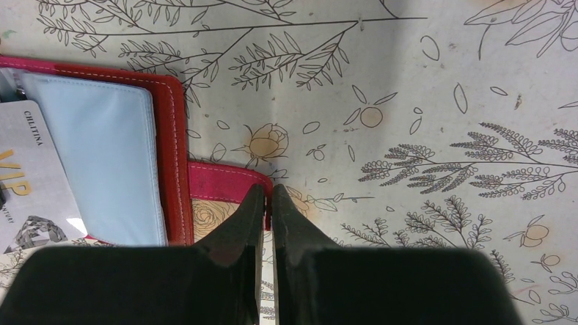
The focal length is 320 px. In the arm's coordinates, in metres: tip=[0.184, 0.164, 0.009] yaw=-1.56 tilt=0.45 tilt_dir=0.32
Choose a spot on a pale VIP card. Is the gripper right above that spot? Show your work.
Pale VIP card: at (6, 152)
Spot straight below the gripper: (270, 184)
Error right in the image ~ -0.122 m
Error up in the image ~ 0.019 m
Image right, in the arm's axes = (cos(yaw), sin(yaw)) = (cos(-1.56), sin(-1.56)) = (0.011, -1.000)
Image up, in the arm's axes = (-sin(yaw), cos(yaw)) = (1.000, 0.011)
Move = error right * image right + error up * image up = -0.122 * (0.011, -1.000) + 0.019 * (1.000, 0.011) = (0.018, 0.122) m
New position = tip + move = (0.184, 0.164) + (0.018, 0.122) = (0.202, 0.286) m
Distance to move = sqrt(0.018**2 + 0.122**2) = 0.123 m
Lined up (within 0.02 m)? 0.123 >= 0.02, so no
